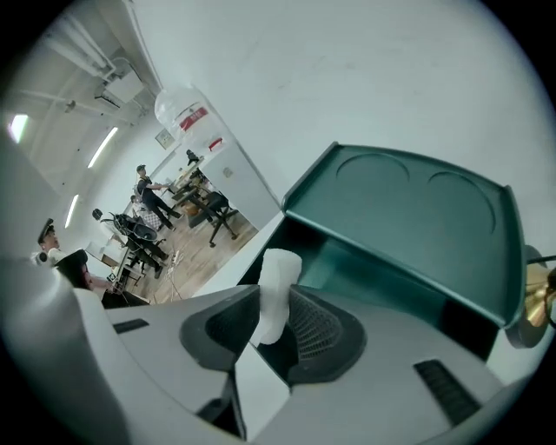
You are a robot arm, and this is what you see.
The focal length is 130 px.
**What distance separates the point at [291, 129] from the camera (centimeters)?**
I'd estimate 33.3 centimeters.

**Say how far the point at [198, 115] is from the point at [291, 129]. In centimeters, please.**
Estimated: 68.6 centimeters.

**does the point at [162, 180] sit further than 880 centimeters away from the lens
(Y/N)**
N

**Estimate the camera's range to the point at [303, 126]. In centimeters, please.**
29.3 centimeters, roughly.

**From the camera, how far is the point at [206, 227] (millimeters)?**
It's roughly 2444 millimeters from the lens.

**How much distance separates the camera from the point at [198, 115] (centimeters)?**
That's 60.0 centimeters.

